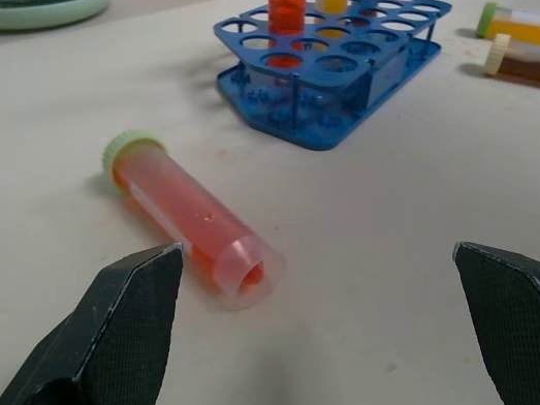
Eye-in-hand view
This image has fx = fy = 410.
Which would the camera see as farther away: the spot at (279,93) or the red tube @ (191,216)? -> spot at (279,93)
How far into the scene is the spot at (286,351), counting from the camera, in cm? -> 15.2
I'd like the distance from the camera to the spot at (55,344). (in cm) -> 6.1
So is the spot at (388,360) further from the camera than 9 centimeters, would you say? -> yes
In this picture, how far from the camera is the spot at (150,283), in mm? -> 81
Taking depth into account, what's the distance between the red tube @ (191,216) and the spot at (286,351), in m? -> 0.071
